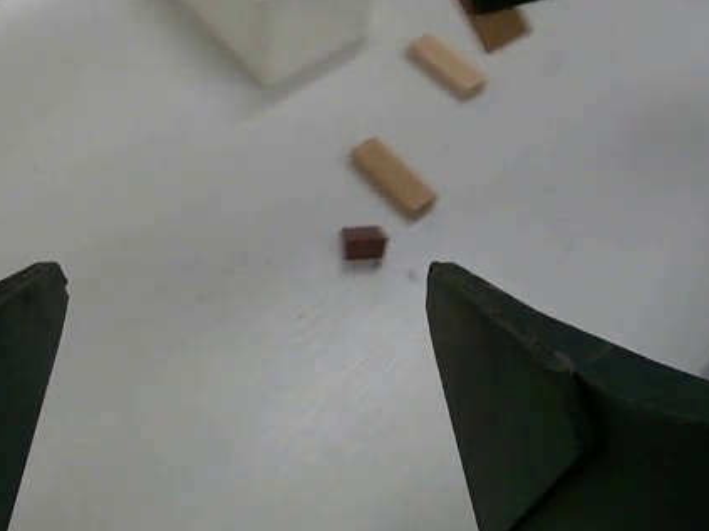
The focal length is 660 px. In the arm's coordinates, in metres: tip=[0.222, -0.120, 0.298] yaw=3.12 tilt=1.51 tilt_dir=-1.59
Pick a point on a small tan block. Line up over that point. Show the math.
Small tan block: pixel (408, 193)
Going straight down, the gripper lands at: (281, 519)
Offset right in the picture ≈ 0.102 m
Offset up in the picture ≈ 0.225 m
Picture right, in the arm's axes = (cos(yaw), sin(yaw)) = (cos(3.12), sin(3.12)) = (-1.000, 0.022)
Picture up, in the arm's axes = (-sin(yaw), cos(yaw)) = (-0.022, -1.000)
Move = offset right · picture right + offset up · picture up = 0.102 · (-1.000, 0.022) + 0.225 · (-0.022, -1.000) = (-0.107, -0.223) m
Goal = tip + move = (0.222, -0.120) + (-0.107, -0.223) = (0.115, -0.343) m
Distance to move = √((-0.107)² + (-0.223)²) = 0.247 m
Lined up before moving (within 0.02 m)? 0.247 ≥ 0.02, so no
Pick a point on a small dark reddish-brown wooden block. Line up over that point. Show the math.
Small dark reddish-brown wooden block: pixel (364, 240)
Going straight down, the gripper lands at: (281, 519)
Offset right in the picture ≈ 0.064 m
Offset up in the picture ≈ 0.181 m
Picture right, in the arm's axes = (cos(yaw), sin(yaw)) = (cos(3.12), sin(3.12)) = (-1.000, 0.022)
Picture up, in the arm's axes = (-sin(yaw), cos(yaw)) = (-0.022, -1.000)
Move = offset right · picture right + offset up · picture up = 0.064 · (-1.000, 0.022) + 0.181 · (-0.022, -1.000) = (-0.068, -0.180) m
Goal = tip + move = (0.222, -0.120) + (-0.068, -0.180) = (0.154, -0.300) m
Distance to move = √((-0.068)² + (-0.180)²) = 0.192 m
Lined up before moving (within 0.02 m)? 0.192 ≥ 0.02, so no
